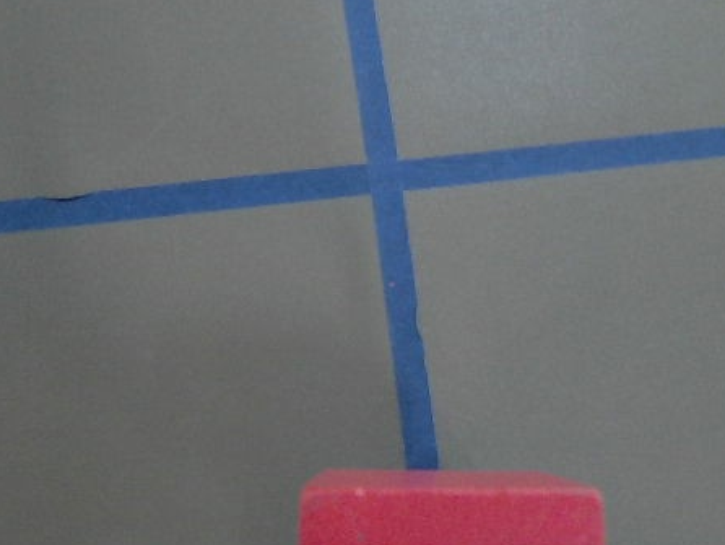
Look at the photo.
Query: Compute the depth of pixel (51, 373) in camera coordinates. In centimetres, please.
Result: 23.2 centimetres, roughly.
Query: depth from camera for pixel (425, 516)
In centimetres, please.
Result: That's 14.0 centimetres.
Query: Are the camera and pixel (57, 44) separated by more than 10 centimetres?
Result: yes
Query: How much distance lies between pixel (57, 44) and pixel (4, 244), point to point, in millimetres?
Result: About 68 millimetres, straight-line.
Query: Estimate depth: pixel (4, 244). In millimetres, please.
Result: Estimated at 238 millimetres.
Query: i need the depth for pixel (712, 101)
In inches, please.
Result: Close to 10.3 inches.
